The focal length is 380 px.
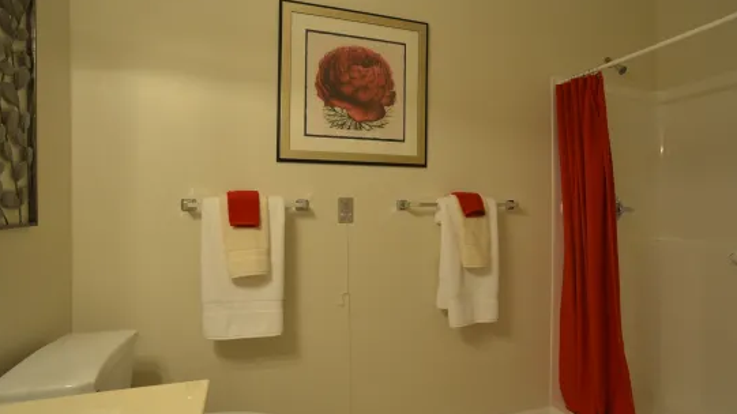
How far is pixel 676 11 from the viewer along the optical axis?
202 centimetres

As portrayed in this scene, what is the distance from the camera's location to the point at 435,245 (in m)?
1.80

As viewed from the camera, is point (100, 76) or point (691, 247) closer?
point (100, 76)

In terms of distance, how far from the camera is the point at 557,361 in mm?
1931

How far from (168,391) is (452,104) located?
1566 millimetres

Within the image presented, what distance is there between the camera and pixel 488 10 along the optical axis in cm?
188

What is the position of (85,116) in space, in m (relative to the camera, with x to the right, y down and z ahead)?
(-1.03, -0.33, 1.53)

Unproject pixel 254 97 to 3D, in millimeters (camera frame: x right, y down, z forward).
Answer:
(-456, -446, 1644)

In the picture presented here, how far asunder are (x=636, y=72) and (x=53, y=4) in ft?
8.72

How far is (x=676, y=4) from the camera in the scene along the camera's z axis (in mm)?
2024

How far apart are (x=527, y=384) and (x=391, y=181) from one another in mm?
1288

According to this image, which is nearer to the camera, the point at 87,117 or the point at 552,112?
the point at 87,117

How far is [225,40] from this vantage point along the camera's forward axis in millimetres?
1627

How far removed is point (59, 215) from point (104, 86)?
498mm

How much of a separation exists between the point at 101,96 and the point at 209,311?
0.89m

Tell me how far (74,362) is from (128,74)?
3.38 ft

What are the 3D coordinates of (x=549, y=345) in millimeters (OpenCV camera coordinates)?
(981, 743, 1950)

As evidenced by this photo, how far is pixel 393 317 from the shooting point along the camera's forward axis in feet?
5.76

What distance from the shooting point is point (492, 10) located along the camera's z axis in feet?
6.19

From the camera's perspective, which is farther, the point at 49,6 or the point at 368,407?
the point at 368,407

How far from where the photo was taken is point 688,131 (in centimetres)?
196
